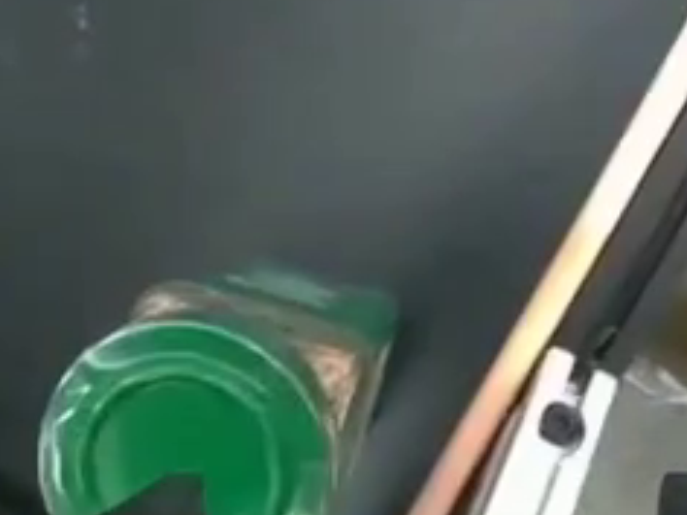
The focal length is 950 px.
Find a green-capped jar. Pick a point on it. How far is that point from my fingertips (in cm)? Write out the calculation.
Where the fingertips would meet: at (436, 511), depth ≈ 11.0 cm
Green-capped jar: at (219, 394), depth ≈ 13.5 cm
Forward = object depth - fingertip depth = 13.5 - 11.0 = 2.5 cm
Right of the fingertips ≈ -2.8 cm
Down from the fingertips ≈ -1.2 cm
Total distance = √(forward² + right² + down²) = √(2.5² + (-2.8)² + (-1.2)²) = 3.9 cm
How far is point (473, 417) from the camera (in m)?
0.245
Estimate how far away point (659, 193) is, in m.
0.231
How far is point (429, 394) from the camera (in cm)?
24.6
